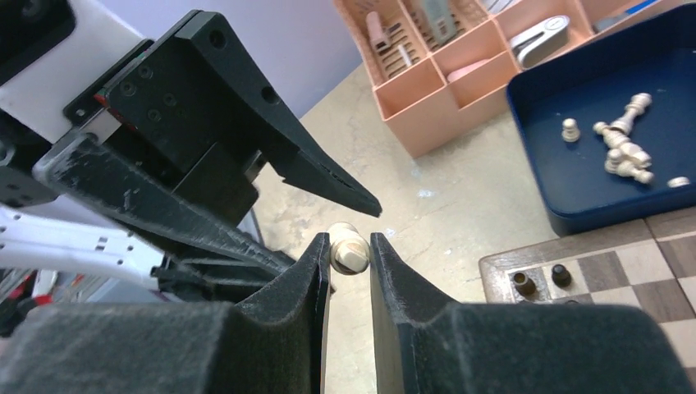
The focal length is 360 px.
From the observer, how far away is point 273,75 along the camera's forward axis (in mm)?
649

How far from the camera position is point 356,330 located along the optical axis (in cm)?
42.6

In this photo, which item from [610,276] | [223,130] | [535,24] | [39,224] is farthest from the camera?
[535,24]

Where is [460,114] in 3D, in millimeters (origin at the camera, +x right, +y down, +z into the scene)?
(131, -110, 441)

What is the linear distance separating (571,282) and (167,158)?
0.324 metres

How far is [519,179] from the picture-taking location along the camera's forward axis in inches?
15.83

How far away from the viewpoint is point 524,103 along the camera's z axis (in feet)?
1.417

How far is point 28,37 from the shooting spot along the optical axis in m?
0.127

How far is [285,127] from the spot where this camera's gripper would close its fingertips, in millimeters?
65

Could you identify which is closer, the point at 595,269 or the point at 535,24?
the point at 595,269

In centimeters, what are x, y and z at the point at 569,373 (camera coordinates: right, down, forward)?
(1.8, 1.5, 3.0)

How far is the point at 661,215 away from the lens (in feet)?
0.967

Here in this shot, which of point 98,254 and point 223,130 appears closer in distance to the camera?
point 223,130

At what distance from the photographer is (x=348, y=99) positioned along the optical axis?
0.635 m

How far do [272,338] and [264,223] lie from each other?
22.74 inches

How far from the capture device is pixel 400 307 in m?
0.072

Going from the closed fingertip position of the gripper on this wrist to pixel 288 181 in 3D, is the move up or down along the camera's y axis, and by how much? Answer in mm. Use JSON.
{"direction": "up", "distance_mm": 28}

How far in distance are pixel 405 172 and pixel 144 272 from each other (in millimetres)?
347

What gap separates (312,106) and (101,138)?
1.935ft

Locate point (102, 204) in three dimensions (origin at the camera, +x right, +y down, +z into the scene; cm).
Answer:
(-9.6, 0.1, 13.4)

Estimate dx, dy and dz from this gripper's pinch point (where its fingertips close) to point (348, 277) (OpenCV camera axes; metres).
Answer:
(-0.007, 0.083, 0.316)

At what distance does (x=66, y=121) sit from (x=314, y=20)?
55.5 cm

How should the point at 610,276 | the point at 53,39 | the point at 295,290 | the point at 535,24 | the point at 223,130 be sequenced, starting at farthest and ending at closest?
the point at 535,24, the point at 610,276, the point at 223,130, the point at 53,39, the point at 295,290

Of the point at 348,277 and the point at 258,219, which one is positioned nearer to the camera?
the point at 348,277

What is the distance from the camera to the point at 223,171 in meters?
0.192

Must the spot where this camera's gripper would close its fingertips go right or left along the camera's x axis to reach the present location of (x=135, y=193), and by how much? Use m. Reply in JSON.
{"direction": "left", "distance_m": 0.085}

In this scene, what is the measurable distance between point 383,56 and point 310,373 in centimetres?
62.2
